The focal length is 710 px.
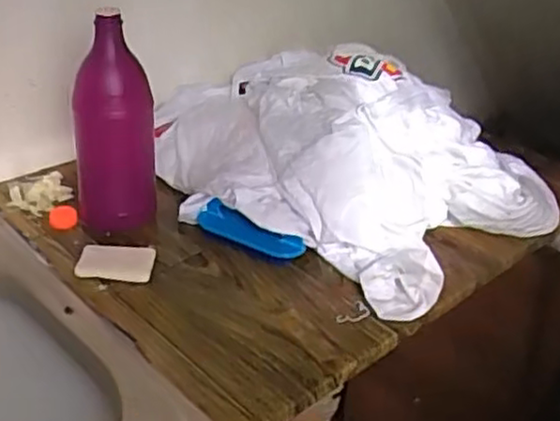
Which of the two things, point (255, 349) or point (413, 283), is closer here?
point (255, 349)

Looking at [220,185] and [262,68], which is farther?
[262,68]

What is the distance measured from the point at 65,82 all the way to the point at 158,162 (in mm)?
158

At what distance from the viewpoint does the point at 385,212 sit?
2.580ft

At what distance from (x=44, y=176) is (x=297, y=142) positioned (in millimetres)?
336

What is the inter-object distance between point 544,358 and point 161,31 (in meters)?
0.911

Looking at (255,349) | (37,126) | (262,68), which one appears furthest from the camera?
(262,68)

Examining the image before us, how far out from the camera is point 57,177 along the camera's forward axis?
2.955ft

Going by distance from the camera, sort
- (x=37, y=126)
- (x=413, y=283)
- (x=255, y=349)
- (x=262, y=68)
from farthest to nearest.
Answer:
(x=262, y=68) > (x=37, y=126) > (x=413, y=283) > (x=255, y=349)

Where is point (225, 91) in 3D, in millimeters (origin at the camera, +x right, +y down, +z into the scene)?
(-81, -176, 1048)

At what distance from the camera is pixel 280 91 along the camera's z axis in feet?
2.892

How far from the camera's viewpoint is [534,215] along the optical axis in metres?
0.834

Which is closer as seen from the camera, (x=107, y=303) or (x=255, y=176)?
(x=107, y=303)

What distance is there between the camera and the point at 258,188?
787 mm

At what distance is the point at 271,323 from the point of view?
2.328ft

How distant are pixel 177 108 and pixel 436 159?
1.235ft

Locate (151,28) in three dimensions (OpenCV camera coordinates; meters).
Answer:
(-0.245, -0.347, 1.338)

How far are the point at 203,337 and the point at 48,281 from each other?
0.179 m

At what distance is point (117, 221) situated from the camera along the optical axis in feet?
2.619

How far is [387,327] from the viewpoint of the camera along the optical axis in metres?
0.712

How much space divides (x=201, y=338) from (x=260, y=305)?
0.256 feet

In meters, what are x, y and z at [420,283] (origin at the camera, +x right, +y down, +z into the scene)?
(0.147, 0.076, 0.754)

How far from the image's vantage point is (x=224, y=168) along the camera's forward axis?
2.725ft
